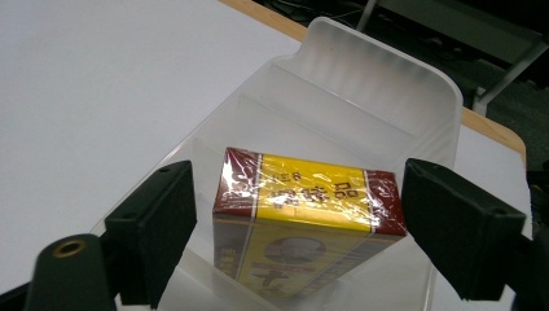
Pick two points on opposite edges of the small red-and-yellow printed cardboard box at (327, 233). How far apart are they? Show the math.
Real span ≈ 5.8 cm
Endpoints: (214, 216), (390, 243)
Apparent span = √((390 - 214)² + (243 - 216)²) = 178 px
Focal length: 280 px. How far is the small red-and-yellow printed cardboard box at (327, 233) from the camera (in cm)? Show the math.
Distance = focal length · real span / apparent span = 280 · 5.8 / 178 = 9.1 cm
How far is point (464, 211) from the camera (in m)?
0.068
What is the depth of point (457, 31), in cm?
139.7
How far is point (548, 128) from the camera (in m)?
1.561
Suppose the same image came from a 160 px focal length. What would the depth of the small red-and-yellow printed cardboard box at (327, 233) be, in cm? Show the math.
Distance = focal length · real span / apparent span = 160 · 5.8 / 178 = 5.2 cm
